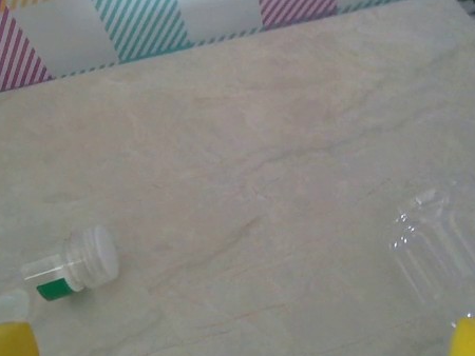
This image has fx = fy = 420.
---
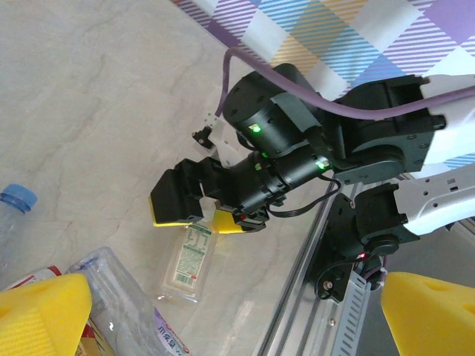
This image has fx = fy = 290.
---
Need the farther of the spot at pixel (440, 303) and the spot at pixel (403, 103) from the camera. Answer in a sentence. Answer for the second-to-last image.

I think the spot at pixel (403, 103).

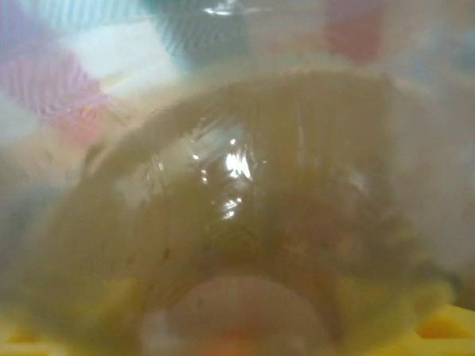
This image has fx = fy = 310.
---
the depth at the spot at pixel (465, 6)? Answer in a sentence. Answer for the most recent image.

It's about 380 millimeters away.

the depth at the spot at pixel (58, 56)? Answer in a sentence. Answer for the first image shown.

It's roughly 486 millimeters from the lens.

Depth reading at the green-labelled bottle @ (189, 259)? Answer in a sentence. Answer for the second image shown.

That's 331 millimeters.

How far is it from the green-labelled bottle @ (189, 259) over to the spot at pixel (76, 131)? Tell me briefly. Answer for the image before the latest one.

Close to 244 millimeters.

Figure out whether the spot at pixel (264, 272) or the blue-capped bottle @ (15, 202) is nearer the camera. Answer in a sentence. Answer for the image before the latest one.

The blue-capped bottle @ (15, 202) is closer.

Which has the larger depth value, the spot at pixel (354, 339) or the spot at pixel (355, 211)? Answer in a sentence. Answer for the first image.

The spot at pixel (355, 211) lies farther out.

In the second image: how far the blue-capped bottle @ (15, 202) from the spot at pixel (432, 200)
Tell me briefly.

Around 468 millimeters.

